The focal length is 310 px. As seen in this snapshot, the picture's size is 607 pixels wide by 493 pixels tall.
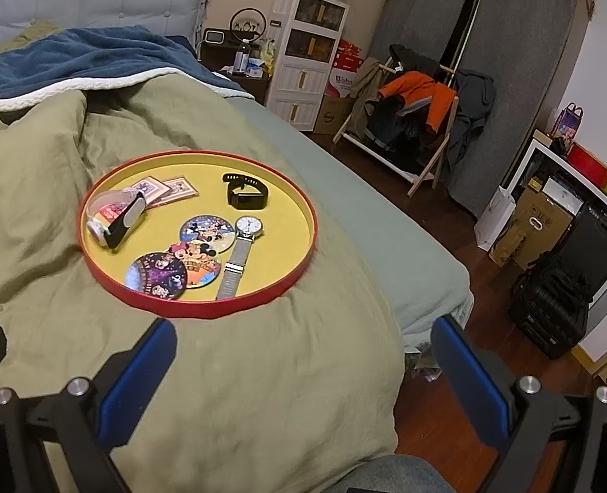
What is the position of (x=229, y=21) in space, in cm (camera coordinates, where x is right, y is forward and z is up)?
(-49.5, 165.8, 149.9)

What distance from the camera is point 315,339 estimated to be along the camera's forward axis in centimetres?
32.3

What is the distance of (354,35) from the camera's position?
220.4 cm

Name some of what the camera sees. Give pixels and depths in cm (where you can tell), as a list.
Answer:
- round red tray [296, 272]: 38.8 cm
- silver mesh-strap watch [239, 251]
- black band [246, 191]

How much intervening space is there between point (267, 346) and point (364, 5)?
2.79 m

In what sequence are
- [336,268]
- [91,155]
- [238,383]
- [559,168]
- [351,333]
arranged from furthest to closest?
[559,168], [91,155], [336,268], [351,333], [238,383]

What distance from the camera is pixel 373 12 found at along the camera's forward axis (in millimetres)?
2120

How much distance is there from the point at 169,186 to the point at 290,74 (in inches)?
74.72

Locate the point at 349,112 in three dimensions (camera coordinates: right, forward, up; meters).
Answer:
(0.407, 2.542, 1.169)

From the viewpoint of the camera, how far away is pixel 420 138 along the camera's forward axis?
83.60 inches

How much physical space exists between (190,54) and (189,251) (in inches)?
40.62

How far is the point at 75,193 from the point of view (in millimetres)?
352

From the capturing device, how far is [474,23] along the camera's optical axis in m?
1.64

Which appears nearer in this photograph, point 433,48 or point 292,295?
point 292,295

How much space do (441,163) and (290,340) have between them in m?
2.26

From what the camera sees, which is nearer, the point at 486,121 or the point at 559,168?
the point at 559,168

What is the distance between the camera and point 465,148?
2052 mm

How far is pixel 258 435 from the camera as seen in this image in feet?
0.77
